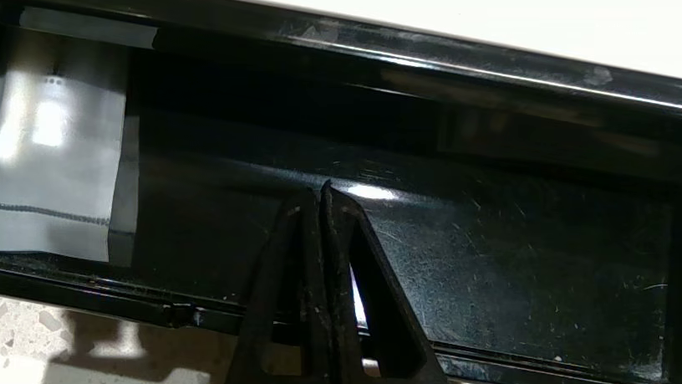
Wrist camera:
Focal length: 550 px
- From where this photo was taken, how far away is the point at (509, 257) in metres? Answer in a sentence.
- It's about 0.149 m away.
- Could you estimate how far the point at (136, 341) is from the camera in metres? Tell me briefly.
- Maybe 0.136 m.
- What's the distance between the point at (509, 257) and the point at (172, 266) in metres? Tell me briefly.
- 0.088 m
